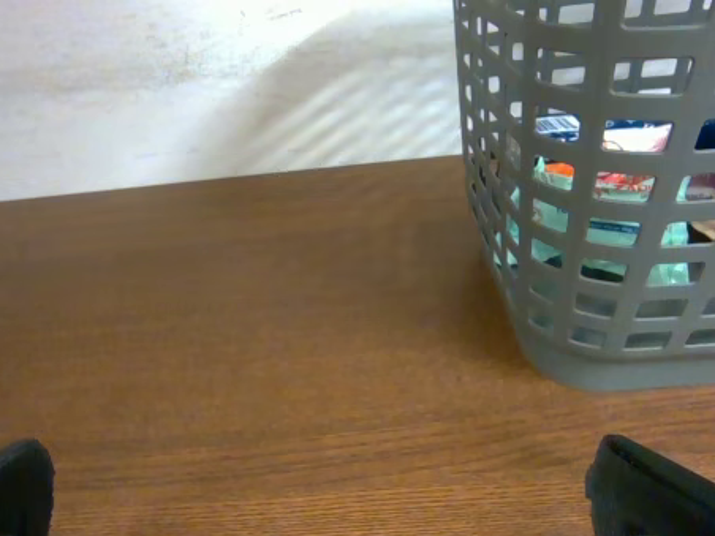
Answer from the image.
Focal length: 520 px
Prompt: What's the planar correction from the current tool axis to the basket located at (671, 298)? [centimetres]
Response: Right 16.9 cm, down 4.7 cm.

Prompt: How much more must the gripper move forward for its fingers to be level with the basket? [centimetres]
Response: 16.0 cm.

